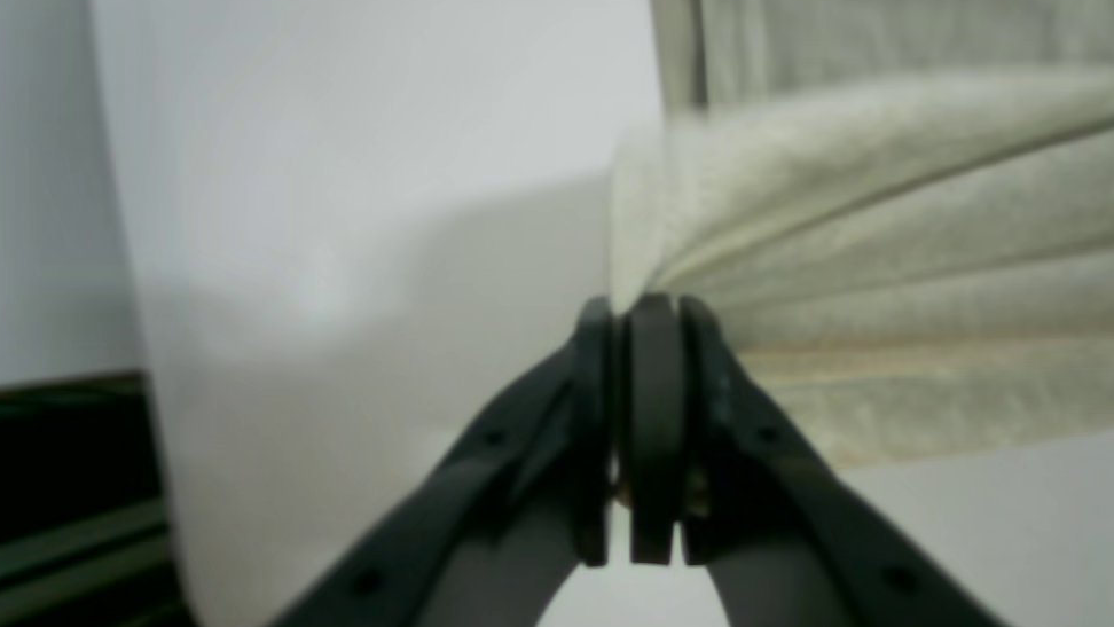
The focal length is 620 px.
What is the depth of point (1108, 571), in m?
0.153
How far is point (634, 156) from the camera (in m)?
0.192
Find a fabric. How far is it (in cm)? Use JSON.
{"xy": [1013, 255], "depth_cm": 14.1}
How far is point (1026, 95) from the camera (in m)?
0.135
